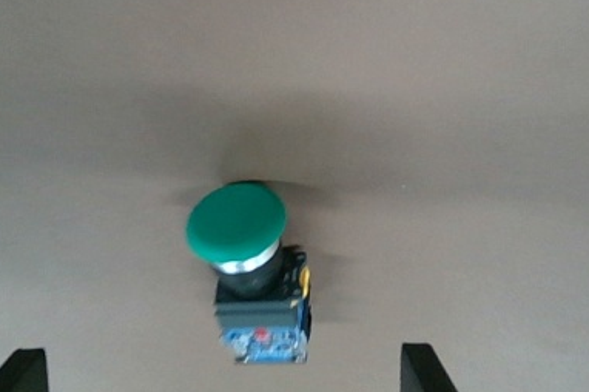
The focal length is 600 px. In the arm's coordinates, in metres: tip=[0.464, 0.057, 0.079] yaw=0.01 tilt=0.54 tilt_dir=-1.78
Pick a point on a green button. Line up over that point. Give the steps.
Green button: at (241, 218)
Going straight down, the gripper lands at: (266, 165)
Gap right in the picture ≈ -0.008 m
Gap up in the picture ≈ -0.012 m
Picture right, in the arm's axes = (cos(yaw), sin(yaw)) = (cos(0.01), sin(0.01)) = (1.000, 0.010)
Picture up, in the arm's axes = (-sin(yaw), cos(yaw)) = (-0.010, 1.000)
Move = gap right × picture right + gap up × picture up = -0.008 × (1.000, 0.010) + (-0.012) × (-0.010, 1.000) = (-0.008, -0.012) m
Goal = tip + move = (0.464, 0.057) + (-0.008, -0.012) = (0.456, 0.045) m
Distance to move = √((-0.008)² + (-0.012)²) = 0.014 m
Lined up to begin with (within 0.02 m)? 0.014 < 0.02, so yes
